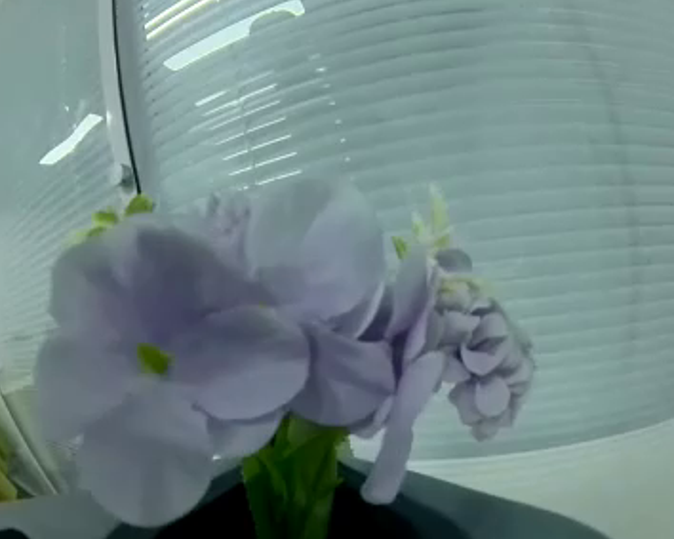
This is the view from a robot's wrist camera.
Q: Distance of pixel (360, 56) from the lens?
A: approximately 281 mm
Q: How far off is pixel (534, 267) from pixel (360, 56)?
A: approximately 280 mm
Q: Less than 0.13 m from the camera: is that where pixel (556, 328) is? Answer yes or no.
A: no
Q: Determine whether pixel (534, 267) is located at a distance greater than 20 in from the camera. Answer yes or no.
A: no
